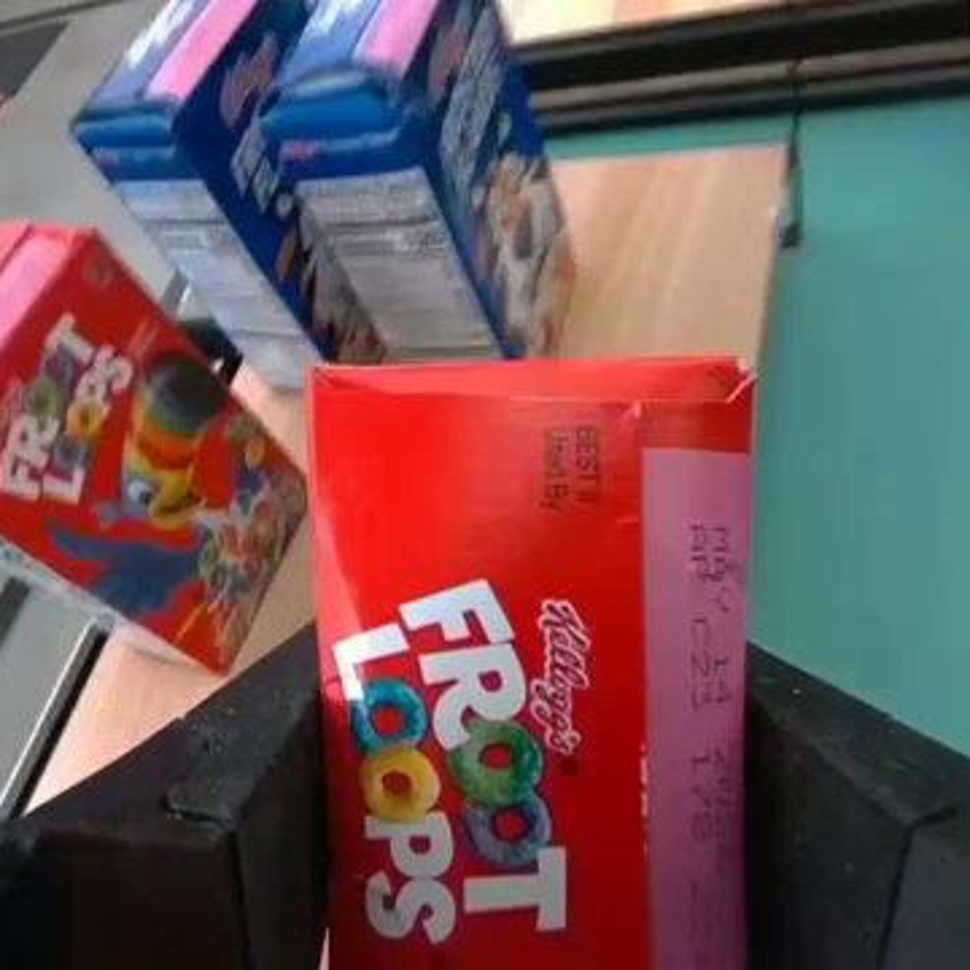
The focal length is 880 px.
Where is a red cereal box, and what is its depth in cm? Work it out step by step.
Position in the image: (526, 486)
Opposite edges: (321, 664), (742, 664)
Apparent size = 742 - 321 = 421 px
Actual size: about 3.8 cm
Distance = focal length * actual size / apparent size = 880 * 3.8 / 421 = 7.9 cm
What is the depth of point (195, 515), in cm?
25.0
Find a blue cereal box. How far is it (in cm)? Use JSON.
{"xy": [402, 125], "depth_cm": 19.9}
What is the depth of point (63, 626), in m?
1.528
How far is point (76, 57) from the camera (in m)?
2.788
